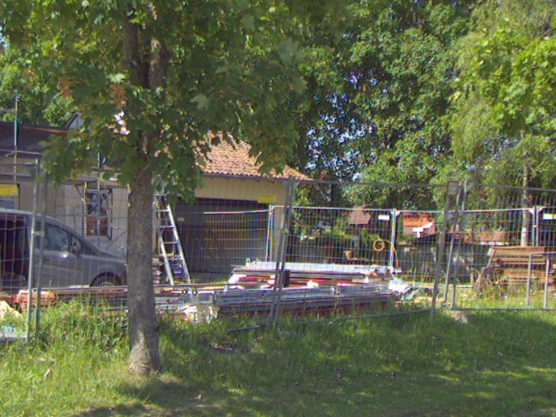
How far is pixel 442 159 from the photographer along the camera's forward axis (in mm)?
29615

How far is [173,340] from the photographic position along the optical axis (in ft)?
26.8

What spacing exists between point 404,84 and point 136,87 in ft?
88.0

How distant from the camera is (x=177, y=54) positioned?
23.2 ft

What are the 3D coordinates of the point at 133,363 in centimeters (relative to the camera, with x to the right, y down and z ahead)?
(-136, 141, 713)

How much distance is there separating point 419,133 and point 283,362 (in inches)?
962

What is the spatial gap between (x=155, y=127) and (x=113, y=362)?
221 cm

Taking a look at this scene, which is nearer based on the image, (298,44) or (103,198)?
(298,44)

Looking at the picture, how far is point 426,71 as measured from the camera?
106 feet

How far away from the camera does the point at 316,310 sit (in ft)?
35.7

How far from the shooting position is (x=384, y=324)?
34.5ft

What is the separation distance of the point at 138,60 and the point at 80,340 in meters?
2.78

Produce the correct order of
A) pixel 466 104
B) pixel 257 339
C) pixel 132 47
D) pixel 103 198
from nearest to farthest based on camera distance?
pixel 132 47, pixel 257 339, pixel 103 198, pixel 466 104

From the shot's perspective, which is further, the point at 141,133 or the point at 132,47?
the point at 132,47

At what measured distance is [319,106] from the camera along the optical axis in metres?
35.0

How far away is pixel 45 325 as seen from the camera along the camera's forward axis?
7555 mm

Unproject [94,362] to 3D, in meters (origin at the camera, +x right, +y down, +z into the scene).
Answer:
(-1.76, 1.43, 7.19)

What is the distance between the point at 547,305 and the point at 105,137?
8843 mm

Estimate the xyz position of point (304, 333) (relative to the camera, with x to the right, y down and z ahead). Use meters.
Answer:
(0.28, 1.43, 9.41)

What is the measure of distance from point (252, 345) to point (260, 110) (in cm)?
278

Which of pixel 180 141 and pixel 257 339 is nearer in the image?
pixel 180 141

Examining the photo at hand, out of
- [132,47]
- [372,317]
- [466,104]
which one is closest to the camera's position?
[132,47]

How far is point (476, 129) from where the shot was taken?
1127 inches
